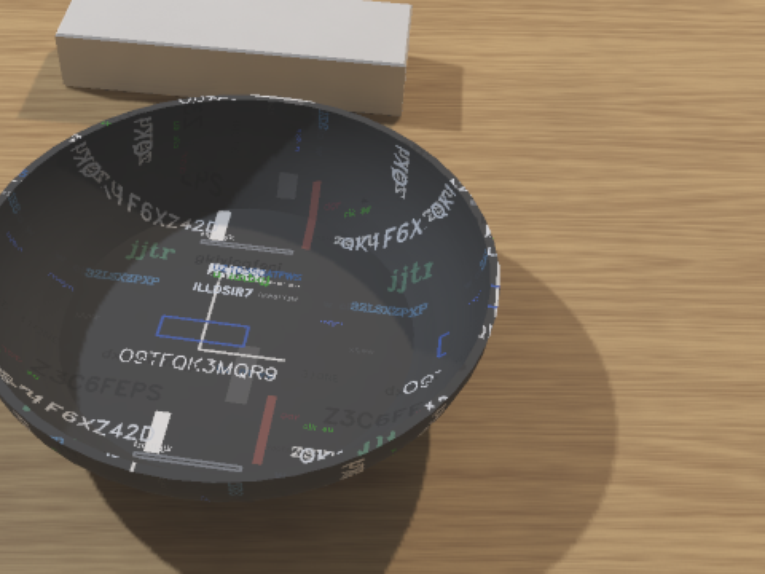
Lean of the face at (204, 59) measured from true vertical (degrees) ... 0
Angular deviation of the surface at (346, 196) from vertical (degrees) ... 44
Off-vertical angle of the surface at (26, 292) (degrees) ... 41
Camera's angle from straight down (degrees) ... 43
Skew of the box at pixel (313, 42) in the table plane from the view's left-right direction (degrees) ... 4
